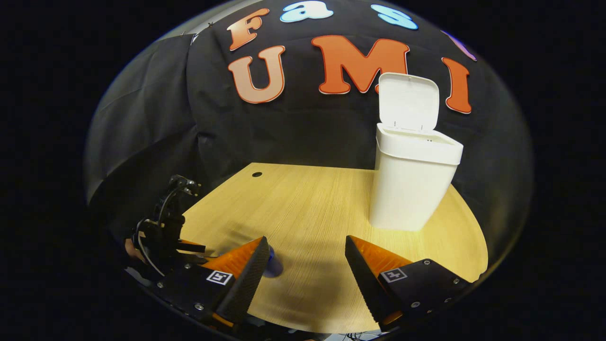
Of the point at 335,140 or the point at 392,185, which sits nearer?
the point at 392,185

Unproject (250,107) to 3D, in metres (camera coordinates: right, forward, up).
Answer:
(-0.250, 0.604, 0.353)

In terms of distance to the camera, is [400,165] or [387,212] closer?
[400,165]

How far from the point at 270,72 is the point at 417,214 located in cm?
72.9

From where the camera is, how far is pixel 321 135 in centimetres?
62.4

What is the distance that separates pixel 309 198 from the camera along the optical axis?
0.538 m

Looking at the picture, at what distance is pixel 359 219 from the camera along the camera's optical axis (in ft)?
1.374

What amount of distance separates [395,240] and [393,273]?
0.348 metres

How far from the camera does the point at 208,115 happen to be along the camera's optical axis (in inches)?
23.20

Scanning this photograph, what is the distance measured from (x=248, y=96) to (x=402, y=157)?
0.647 metres

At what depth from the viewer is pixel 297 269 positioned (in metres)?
0.288

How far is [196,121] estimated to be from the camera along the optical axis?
58.5cm

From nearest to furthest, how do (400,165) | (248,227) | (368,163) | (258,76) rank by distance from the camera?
(400,165) < (248,227) < (258,76) < (368,163)

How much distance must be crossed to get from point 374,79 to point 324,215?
547 millimetres

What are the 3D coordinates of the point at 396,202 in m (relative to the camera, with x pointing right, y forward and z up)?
(0.221, 0.313, -0.077)

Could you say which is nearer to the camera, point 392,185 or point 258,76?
point 392,185

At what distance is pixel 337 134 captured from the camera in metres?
0.596

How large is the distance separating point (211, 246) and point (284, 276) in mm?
242

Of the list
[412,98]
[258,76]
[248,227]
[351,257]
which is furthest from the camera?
[258,76]

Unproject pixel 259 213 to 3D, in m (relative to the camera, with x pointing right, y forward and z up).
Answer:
(-0.153, 0.484, -0.148)

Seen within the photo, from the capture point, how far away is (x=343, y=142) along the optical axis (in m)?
0.618

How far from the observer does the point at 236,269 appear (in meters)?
0.081

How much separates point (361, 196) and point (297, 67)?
58.8 cm
